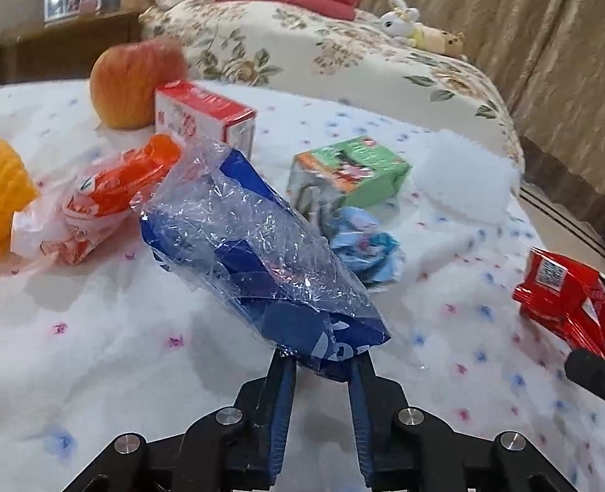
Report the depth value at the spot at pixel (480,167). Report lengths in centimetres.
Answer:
23.4 centimetres
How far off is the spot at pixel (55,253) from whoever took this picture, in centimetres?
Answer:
15.4 centimetres
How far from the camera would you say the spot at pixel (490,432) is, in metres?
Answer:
0.131 metres
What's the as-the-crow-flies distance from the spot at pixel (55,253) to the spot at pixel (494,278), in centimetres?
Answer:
28.3 centimetres
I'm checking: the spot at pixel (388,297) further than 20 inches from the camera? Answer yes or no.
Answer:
no
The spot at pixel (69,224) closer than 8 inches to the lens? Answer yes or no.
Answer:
yes
